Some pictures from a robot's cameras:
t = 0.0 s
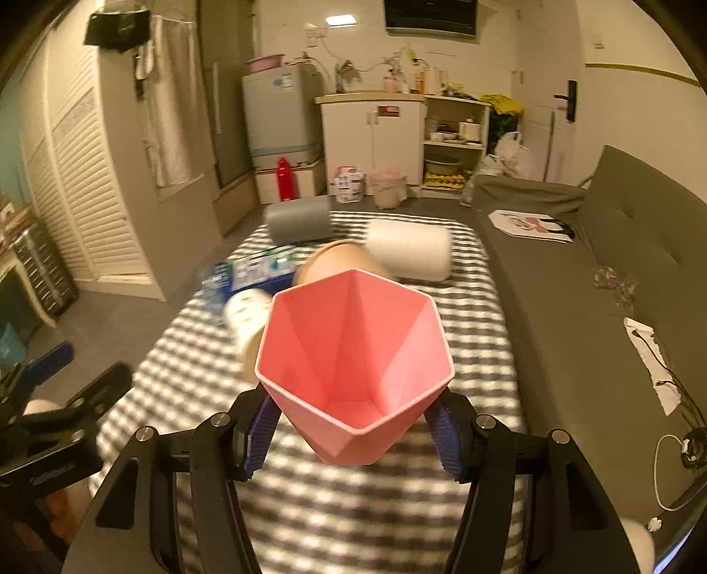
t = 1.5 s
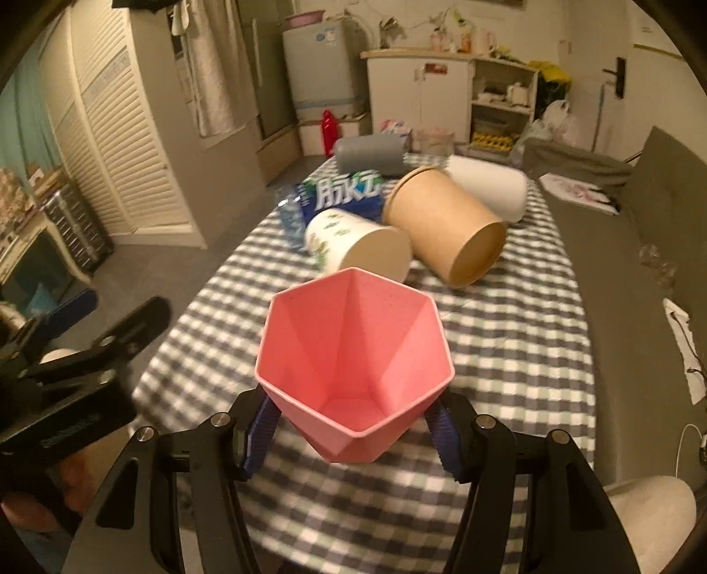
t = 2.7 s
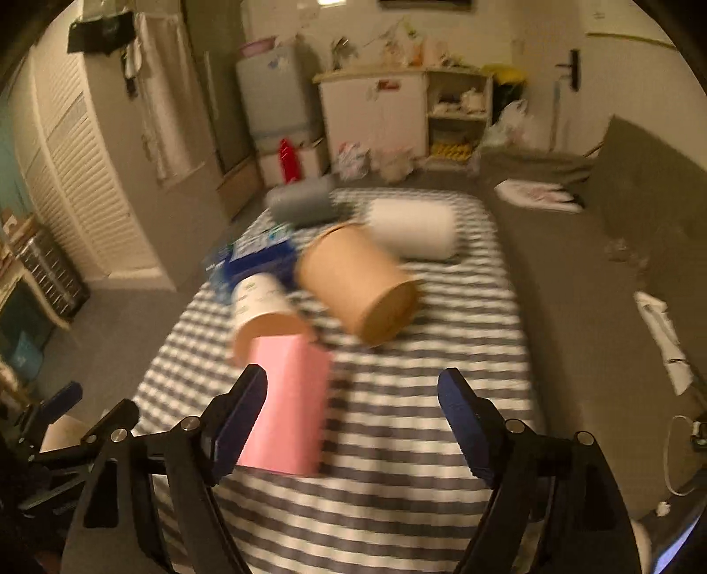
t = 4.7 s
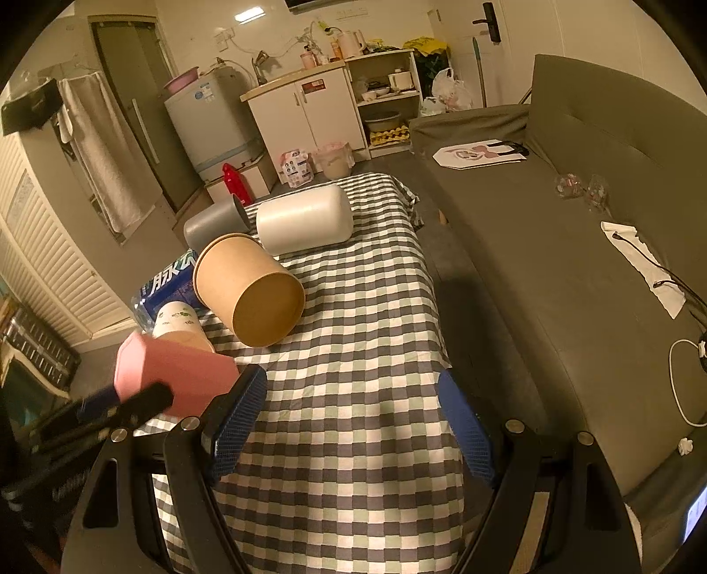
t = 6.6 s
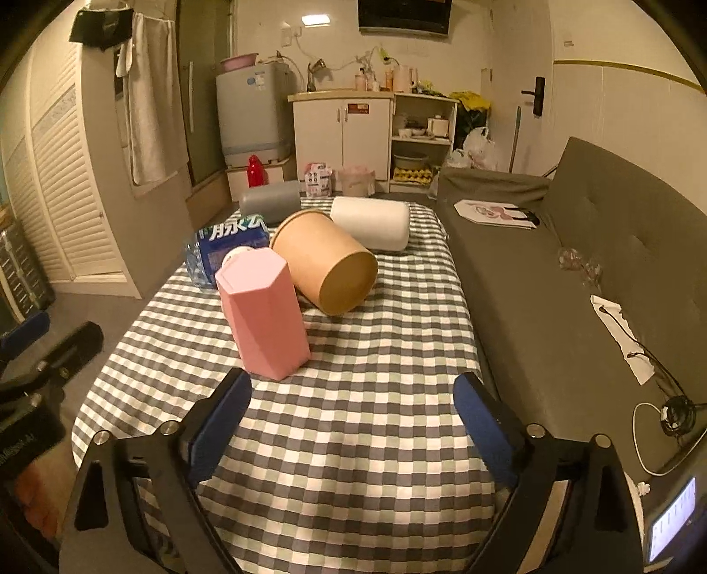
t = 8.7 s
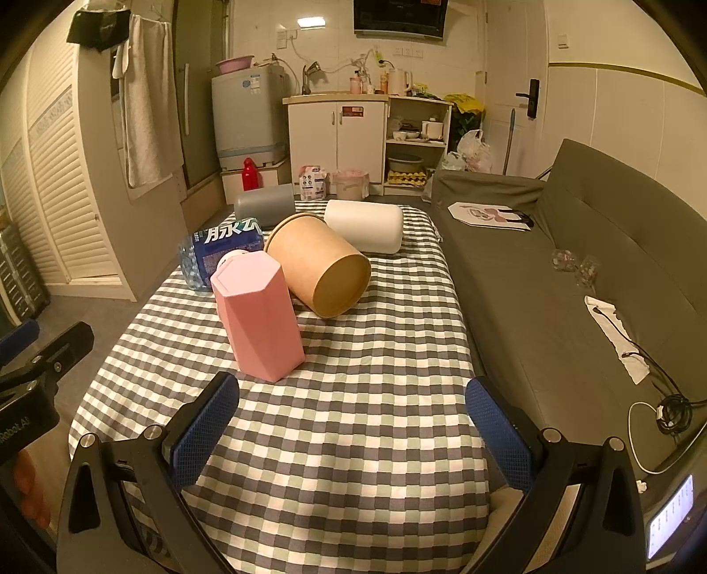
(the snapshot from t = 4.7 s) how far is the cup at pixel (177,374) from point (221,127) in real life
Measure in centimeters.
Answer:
197 centimetres.
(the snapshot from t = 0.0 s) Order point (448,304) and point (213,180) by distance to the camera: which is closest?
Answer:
Point (448,304).
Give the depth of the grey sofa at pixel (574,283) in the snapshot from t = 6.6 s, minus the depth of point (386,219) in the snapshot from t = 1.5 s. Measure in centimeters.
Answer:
41 centimetres.
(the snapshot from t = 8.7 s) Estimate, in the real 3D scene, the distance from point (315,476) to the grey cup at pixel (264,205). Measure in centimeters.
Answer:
39 centimetres.
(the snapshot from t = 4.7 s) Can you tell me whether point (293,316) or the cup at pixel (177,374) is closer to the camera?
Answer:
The cup at pixel (177,374).
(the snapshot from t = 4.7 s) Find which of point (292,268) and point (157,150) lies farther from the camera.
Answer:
Point (157,150).
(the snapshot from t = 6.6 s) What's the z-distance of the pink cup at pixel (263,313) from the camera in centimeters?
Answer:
18 centimetres.
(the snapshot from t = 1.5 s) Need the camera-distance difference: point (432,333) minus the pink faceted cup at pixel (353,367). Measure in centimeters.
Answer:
-5 centimetres.
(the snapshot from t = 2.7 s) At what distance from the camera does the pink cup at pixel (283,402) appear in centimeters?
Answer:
16 centimetres.
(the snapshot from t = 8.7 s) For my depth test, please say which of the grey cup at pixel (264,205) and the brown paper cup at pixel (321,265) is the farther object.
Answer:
The grey cup.
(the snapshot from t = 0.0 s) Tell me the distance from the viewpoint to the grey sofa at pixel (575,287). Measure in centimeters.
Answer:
61 centimetres.
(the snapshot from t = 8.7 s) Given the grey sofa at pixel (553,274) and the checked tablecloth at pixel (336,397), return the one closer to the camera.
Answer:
The checked tablecloth.
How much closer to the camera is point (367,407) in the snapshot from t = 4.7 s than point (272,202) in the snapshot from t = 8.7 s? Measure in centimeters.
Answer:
23 centimetres.
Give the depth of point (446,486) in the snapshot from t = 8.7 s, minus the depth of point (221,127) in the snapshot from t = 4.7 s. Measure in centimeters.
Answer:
-133 centimetres.
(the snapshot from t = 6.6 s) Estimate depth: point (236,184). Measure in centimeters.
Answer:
187 centimetres.
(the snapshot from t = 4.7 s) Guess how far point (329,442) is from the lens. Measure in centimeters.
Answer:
17 centimetres.
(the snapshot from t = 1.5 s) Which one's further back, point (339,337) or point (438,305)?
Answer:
Point (438,305).
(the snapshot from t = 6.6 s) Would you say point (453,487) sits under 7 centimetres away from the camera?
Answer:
No.
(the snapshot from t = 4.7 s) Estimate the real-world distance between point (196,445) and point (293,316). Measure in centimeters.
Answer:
19 centimetres.
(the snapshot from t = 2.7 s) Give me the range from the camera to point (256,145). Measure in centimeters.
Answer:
177 centimetres.
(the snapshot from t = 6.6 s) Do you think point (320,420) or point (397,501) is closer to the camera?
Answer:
Point (397,501).
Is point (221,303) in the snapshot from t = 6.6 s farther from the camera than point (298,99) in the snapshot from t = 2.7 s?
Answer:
No.
